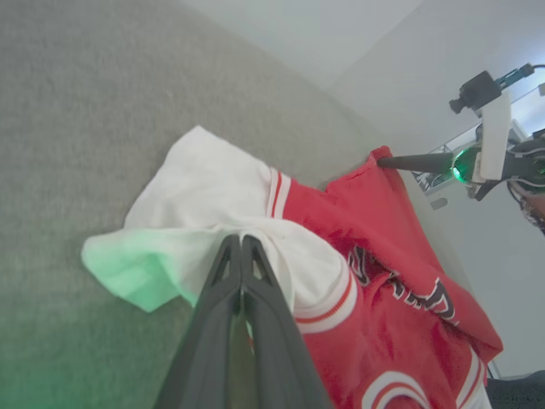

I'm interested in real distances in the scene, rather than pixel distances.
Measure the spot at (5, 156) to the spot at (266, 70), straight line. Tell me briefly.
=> About 28.7 centimetres apart.
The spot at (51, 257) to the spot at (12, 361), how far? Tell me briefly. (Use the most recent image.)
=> Straight line: 3.4 centimetres.
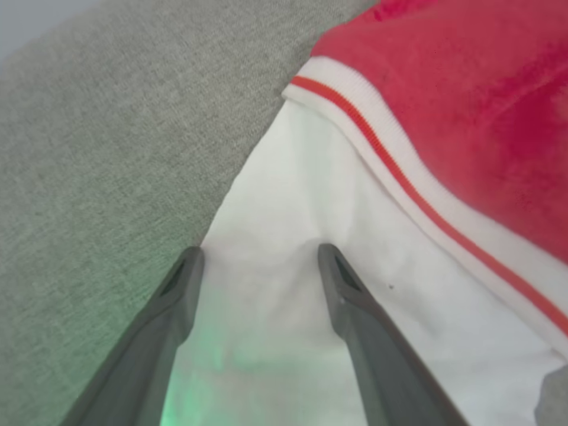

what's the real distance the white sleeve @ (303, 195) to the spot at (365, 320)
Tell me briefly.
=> Around 5.3 centimetres.
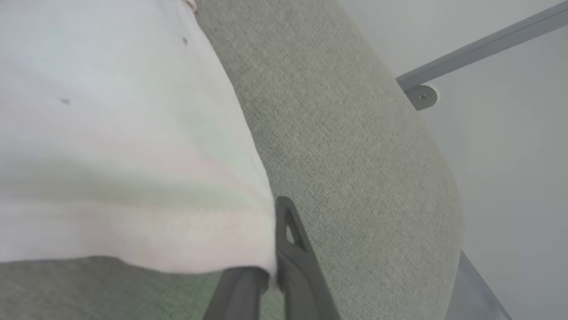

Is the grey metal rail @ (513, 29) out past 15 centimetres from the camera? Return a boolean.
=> true
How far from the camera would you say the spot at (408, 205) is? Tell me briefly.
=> 20.5 centimetres.
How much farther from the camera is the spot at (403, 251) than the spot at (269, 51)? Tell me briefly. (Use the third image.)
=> The gap is 3.1 centimetres.
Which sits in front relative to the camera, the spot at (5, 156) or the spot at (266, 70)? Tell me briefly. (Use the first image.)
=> It's the spot at (5, 156).
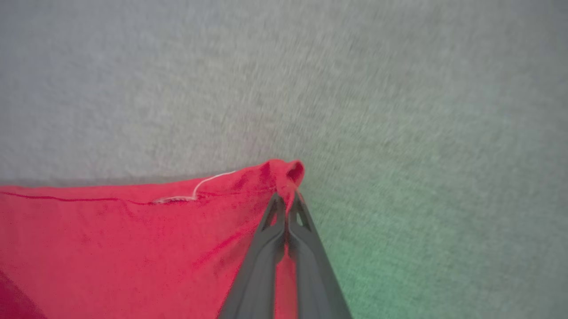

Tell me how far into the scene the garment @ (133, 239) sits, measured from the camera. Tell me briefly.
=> I'd estimate 11.8 centimetres.
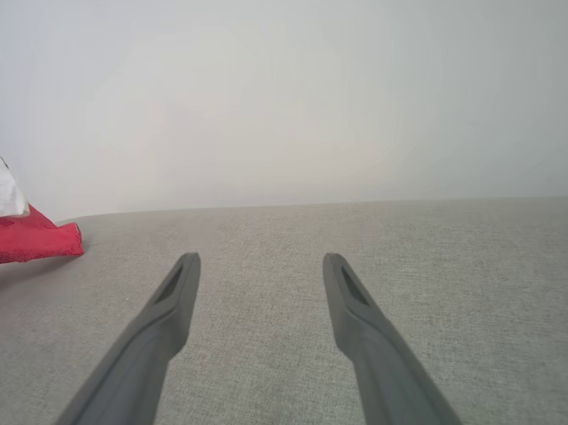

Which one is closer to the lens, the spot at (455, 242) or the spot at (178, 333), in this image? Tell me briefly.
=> The nearer one is the spot at (178, 333).
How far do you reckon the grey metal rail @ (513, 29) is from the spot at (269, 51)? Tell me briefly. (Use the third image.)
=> Around 32.3 centimetres.
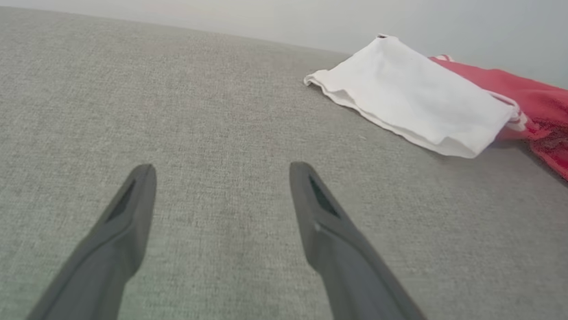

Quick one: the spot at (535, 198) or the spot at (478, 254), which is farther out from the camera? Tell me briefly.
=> The spot at (535, 198), I'd say.
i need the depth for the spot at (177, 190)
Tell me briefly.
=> That's 17.2 centimetres.
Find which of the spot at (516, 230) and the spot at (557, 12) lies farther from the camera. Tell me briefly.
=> The spot at (557, 12) is farther.
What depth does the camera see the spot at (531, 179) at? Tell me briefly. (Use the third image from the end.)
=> 10.7 centimetres, roughly.
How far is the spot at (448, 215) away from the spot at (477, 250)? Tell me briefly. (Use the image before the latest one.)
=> Straight line: 5.8 centimetres.
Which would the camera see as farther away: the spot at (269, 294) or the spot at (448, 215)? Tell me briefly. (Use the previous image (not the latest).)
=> The spot at (448, 215) is further away.
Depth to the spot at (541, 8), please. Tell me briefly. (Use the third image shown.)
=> 31.2 centimetres from the camera.
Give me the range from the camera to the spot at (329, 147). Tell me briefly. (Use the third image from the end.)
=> The spot at (329, 147) sits about 11.7 centimetres away.
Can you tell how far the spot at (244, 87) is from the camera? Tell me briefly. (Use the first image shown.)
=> That's 26.0 centimetres.
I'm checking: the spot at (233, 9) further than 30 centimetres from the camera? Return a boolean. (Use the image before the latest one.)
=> true
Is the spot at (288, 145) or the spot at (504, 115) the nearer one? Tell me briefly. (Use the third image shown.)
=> The spot at (288, 145) is closest.
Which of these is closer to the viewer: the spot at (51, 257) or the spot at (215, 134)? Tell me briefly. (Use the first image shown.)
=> The spot at (51, 257) is closer to the camera.
